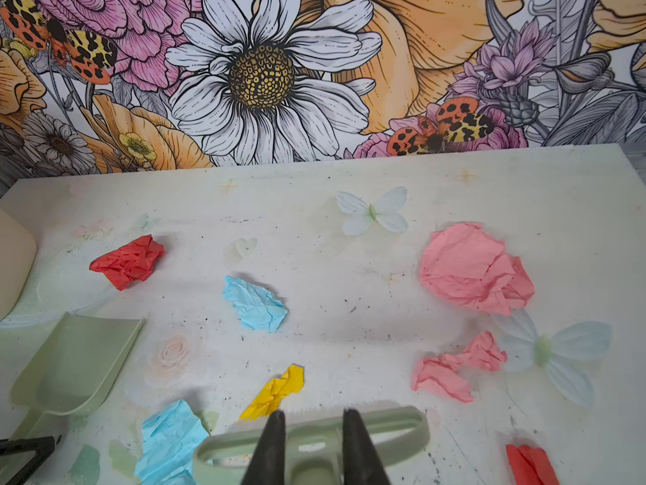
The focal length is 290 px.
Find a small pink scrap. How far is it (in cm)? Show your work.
Pixel: (470, 271)
Edge pixels: (465, 306), (493, 237)
Apparent size = √((493 − 465)² + (306 − 237)²) = 74 px
Actual size ≈ 7.7 cm
Depth = focal length × actual size / apparent size = 290 × 7.7 / 74 = 30.2 cm
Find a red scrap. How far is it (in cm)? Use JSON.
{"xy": [125, 264], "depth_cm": 39.7}
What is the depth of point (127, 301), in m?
0.410
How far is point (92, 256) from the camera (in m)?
0.473
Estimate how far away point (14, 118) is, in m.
0.541
